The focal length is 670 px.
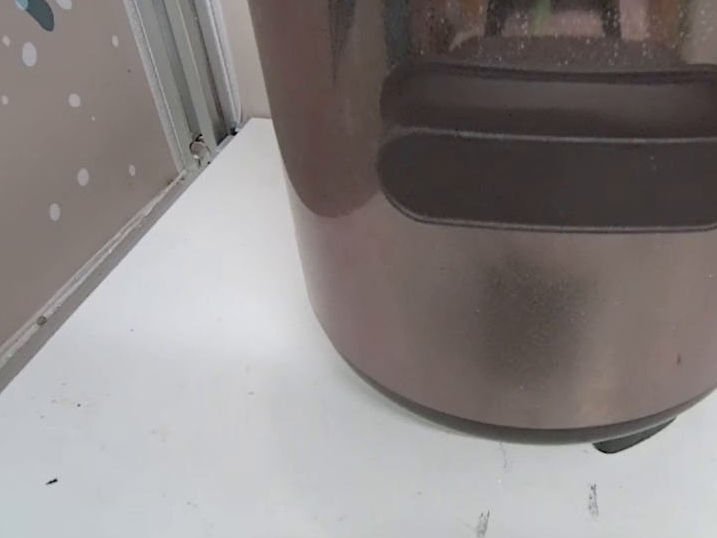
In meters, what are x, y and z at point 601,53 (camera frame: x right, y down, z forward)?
(0.050, -0.041, 0.134)

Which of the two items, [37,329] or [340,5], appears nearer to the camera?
[340,5]

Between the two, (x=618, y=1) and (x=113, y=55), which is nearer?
(x=618, y=1)

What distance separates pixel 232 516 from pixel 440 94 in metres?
0.17

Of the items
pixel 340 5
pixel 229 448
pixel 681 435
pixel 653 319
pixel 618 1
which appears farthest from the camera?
pixel 229 448

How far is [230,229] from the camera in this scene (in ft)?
1.25

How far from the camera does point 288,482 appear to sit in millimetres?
249

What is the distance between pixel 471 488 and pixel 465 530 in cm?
1.6

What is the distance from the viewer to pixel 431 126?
0.431 ft

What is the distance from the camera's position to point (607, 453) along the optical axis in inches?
9.24

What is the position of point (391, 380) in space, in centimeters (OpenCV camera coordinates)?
(1.2, 3.4, 22.1)

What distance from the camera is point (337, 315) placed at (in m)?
0.23

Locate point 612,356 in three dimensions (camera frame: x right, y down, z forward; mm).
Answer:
(74, 24, 185)

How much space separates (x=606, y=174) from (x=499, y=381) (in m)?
0.09

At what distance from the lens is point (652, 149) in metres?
0.12

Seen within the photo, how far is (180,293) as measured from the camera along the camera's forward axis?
0.34 metres

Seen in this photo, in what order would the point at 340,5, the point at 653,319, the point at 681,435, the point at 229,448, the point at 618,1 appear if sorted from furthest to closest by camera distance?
the point at 229,448, the point at 681,435, the point at 653,319, the point at 340,5, the point at 618,1

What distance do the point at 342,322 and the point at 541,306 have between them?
0.248ft

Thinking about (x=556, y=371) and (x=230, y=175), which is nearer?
(x=556, y=371)

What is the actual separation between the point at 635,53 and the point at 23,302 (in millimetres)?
368

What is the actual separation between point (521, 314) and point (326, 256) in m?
0.07

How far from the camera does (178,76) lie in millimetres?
503

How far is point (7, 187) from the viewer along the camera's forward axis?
0.40 m
